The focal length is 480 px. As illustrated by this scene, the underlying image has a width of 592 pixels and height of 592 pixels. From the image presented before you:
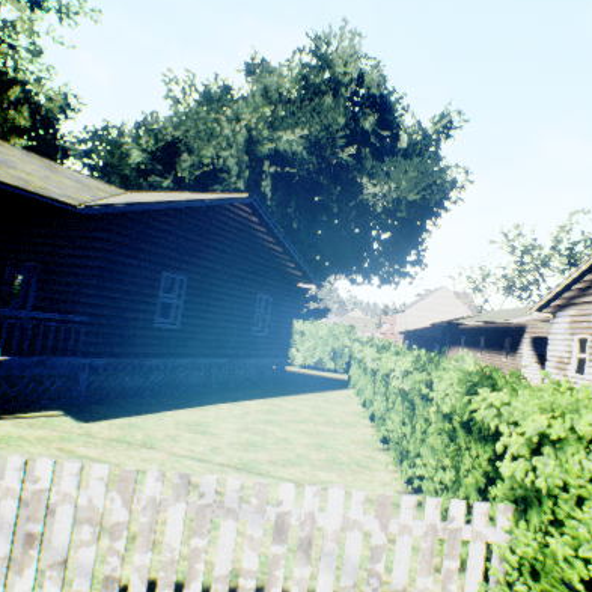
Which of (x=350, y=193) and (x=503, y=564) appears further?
(x=350, y=193)

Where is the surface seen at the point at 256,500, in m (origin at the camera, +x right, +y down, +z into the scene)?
(-0.27, 1.54, 3.70)

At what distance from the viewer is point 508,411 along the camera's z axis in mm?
3631

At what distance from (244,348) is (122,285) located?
6.13 metres

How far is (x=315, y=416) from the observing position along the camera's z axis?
45.6ft

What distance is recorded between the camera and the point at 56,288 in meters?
13.3

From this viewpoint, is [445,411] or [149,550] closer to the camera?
[149,550]

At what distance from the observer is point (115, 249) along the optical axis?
1303cm

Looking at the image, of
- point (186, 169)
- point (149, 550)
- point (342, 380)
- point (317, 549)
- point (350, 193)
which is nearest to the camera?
point (149, 550)

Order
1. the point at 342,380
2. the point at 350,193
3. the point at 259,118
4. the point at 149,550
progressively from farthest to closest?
the point at 350,193, the point at 259,118, the point at 342,380, the point at 149,550

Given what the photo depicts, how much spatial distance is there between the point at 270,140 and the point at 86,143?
15.0 metres

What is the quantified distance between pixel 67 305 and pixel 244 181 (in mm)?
26155

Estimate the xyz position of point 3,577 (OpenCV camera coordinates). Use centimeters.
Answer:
(-204, 201, 377)

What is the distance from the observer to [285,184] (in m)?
36.4

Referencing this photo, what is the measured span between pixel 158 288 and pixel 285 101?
32.6 m

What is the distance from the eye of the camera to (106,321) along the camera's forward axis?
42.6 feet

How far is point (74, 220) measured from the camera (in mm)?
13265

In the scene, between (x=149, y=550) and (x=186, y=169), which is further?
(x=186, y=169)

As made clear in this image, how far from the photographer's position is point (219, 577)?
3680 millimetres

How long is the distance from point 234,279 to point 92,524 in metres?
13.9

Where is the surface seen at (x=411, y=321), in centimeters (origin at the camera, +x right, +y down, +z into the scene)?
(1731, 370, 6923)

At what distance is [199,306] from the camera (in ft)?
52.6

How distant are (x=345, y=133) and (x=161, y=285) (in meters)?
31.5
